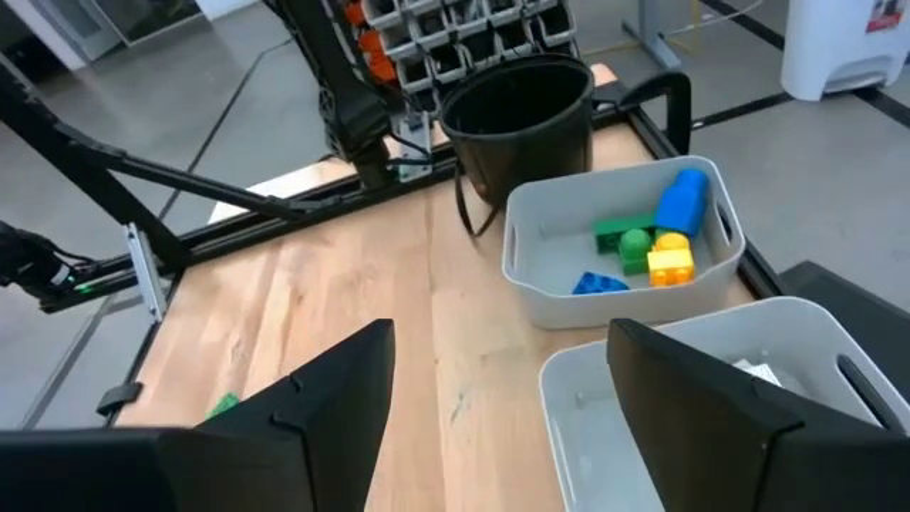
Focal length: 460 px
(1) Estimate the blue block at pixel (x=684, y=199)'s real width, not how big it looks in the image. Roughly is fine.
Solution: I'd say 0.04 m.
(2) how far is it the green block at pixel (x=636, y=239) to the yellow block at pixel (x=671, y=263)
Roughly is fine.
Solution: My estimate is 0.07 m.
